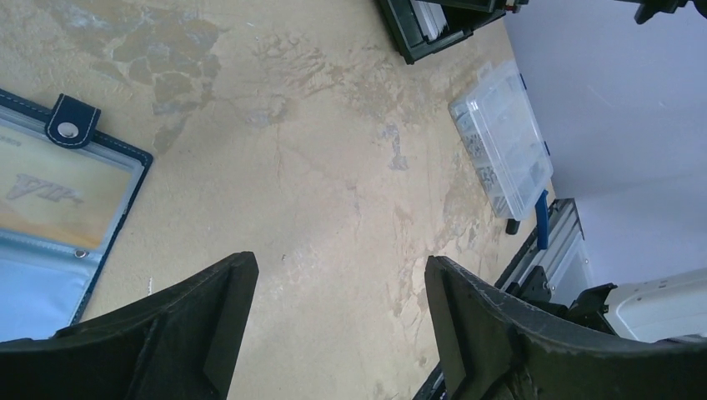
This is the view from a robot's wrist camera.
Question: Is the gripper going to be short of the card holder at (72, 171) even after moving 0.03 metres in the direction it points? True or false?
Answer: true

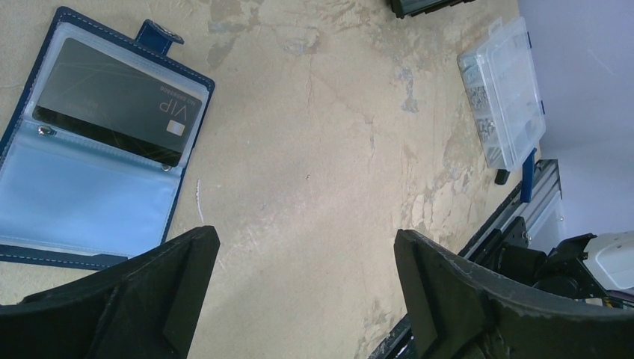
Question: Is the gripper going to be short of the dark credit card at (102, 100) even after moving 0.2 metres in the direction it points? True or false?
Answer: false

